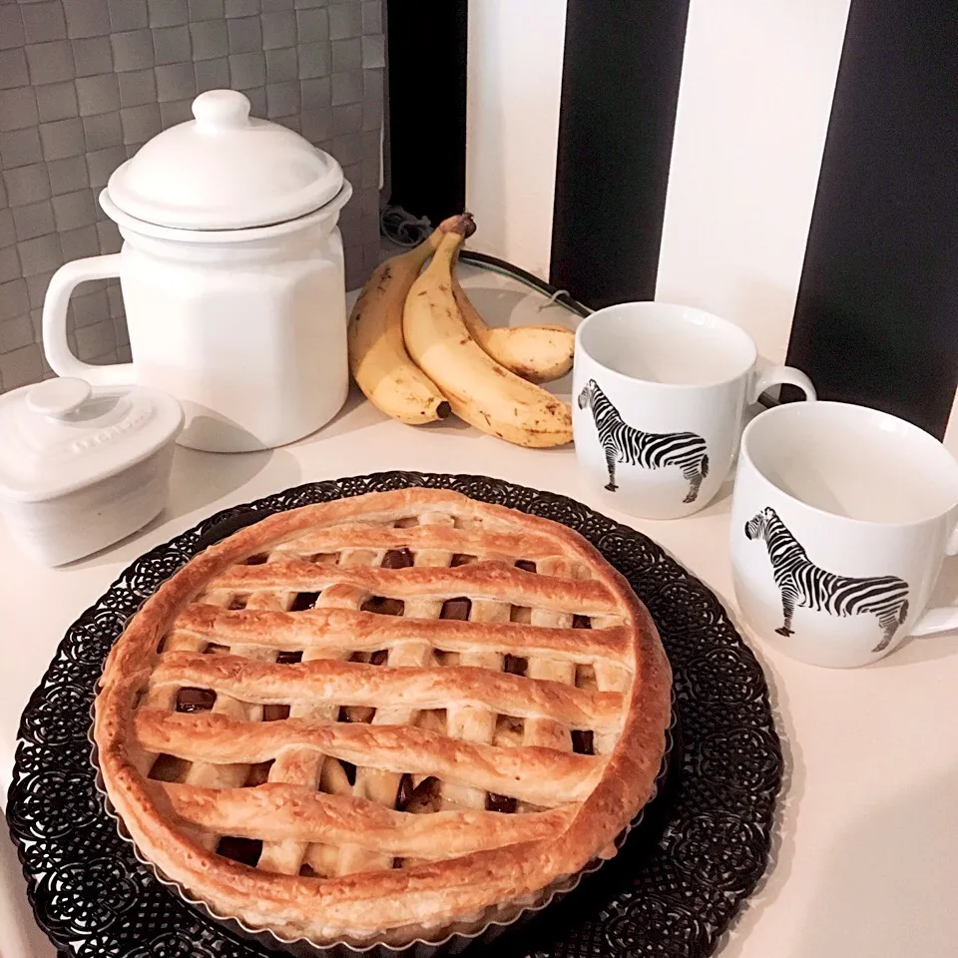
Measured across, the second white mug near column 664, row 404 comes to 10.6 centimeters.
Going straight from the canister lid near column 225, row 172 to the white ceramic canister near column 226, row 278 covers 5.3 centimeters.
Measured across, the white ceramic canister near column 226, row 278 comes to 14.7 centimeters.
